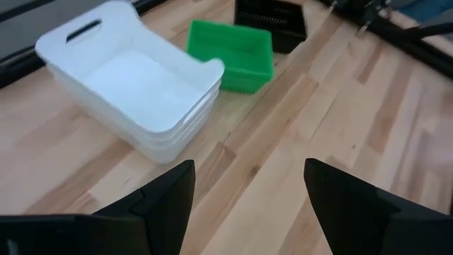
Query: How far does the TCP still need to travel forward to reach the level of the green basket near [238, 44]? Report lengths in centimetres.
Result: 39.7 cm
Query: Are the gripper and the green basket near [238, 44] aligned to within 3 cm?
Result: nope
